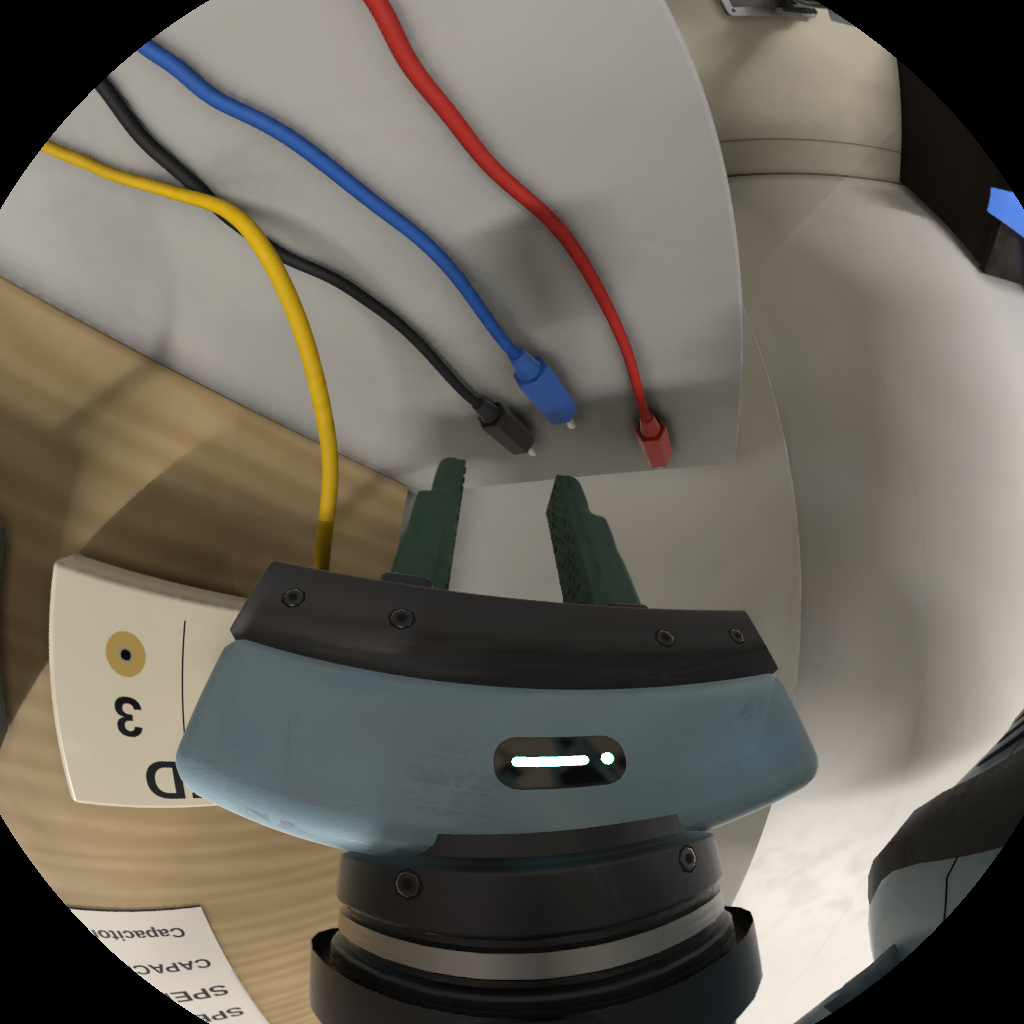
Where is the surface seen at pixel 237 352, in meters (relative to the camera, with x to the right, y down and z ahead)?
(-0.124, -0.072, 0.118)

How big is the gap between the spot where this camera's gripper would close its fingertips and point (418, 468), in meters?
0.114

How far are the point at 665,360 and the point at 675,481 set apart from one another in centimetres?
16.3

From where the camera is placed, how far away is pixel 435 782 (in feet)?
0.116

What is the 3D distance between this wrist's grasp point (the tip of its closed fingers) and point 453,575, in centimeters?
20.7

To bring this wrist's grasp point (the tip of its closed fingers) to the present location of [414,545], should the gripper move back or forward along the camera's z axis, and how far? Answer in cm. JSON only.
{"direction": "back", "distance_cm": 5.9}

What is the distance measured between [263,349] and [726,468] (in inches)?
11.76

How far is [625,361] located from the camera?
4.39 inches

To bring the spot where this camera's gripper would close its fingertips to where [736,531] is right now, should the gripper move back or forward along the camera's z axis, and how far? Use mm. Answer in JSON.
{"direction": "forward", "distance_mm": 71}

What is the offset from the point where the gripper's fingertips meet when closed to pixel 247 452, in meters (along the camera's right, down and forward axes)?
(-0.151, -0.024, 0.014)

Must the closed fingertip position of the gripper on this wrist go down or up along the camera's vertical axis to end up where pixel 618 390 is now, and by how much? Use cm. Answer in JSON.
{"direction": "up", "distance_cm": 3.9}

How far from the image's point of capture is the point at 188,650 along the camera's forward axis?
9.4 centimetres

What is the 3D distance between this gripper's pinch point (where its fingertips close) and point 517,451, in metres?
0.030

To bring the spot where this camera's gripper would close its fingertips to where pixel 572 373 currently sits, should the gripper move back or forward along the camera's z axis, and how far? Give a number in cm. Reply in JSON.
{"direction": "back", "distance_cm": 2.2}

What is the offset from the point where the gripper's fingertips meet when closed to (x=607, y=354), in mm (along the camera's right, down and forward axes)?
(36, -46, -36)

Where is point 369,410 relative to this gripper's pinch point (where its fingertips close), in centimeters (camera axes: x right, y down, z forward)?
(-7.2, -4.2, 1.8)

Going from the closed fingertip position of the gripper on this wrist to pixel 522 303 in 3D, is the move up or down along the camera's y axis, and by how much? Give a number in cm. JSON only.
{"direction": "up", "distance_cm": 5.4}

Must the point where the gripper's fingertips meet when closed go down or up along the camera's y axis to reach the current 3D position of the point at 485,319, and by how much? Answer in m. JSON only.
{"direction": "up", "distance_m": 0.047}

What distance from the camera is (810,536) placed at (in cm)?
28.2

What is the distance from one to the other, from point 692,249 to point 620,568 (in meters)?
0.093
